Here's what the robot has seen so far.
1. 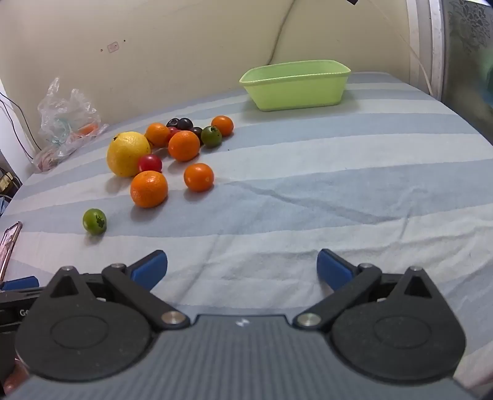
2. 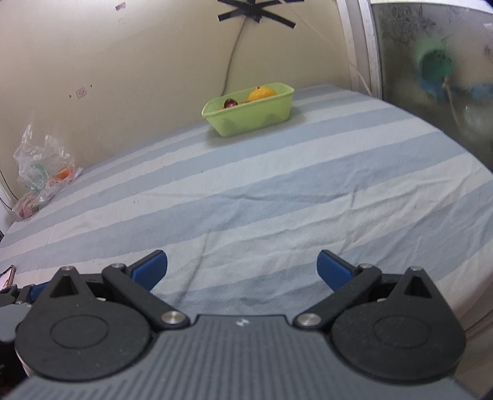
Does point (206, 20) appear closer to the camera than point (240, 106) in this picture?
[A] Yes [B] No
[B] No

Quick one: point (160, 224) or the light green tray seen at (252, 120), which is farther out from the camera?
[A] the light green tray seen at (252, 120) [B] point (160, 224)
[A] the light green tray seen at (252, 120)

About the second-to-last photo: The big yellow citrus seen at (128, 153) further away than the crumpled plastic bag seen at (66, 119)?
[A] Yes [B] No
[B] No

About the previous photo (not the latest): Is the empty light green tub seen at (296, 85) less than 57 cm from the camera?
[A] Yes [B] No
[A] Yes

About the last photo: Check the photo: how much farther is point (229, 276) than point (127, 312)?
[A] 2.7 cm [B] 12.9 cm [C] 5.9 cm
[B] 12.9 cm

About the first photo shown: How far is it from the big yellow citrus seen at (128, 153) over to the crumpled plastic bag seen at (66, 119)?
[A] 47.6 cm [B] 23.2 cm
[A] 47.6 cm

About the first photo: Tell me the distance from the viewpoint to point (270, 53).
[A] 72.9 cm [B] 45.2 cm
[B] 45.2 cm

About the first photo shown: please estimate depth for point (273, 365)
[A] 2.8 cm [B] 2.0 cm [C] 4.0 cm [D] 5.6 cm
[C] 4.0 cm

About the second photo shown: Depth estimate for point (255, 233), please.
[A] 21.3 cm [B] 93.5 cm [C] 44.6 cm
[A] 21.3 cm

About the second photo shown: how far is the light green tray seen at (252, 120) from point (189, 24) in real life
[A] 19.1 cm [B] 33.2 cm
[B] 33.2 cm

